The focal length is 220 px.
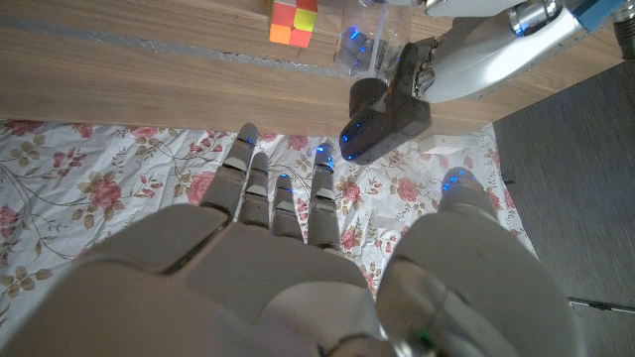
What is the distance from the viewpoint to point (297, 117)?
21.72 inches

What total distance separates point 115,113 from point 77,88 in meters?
0.078

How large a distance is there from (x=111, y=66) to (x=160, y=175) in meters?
0.233

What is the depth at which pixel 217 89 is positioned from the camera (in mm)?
420

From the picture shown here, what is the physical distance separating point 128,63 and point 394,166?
676 mm

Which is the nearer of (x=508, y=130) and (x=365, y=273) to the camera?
(x=365, y=273)

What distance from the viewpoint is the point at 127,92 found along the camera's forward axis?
400 millimetres

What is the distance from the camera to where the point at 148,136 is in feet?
1.710

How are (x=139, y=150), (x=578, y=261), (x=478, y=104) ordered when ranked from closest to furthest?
(x=139, y=150)
(x=478, y=104)
(x=578, y=261)

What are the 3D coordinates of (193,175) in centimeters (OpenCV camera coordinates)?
(-30.8, -2.5, 53.6)

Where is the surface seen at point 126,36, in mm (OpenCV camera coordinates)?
(-261, -186, 298)

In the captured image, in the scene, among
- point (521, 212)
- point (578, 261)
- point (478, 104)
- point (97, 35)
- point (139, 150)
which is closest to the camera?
point (97, 35)

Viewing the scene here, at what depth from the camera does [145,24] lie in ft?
0.934

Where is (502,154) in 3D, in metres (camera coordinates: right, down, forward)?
(1.389, -0.227, 1.701)

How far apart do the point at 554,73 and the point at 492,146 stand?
1.242ft

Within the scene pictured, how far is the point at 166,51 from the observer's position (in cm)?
32.6

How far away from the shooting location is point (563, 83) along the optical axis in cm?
54.4

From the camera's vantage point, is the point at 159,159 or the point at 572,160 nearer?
the point at 159,159

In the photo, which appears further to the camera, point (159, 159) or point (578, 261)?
point (578, 261)

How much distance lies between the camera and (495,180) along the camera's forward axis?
0.821 metres

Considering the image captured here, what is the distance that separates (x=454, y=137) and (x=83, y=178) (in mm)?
1053

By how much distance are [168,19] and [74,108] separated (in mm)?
315

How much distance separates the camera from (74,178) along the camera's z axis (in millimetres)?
463
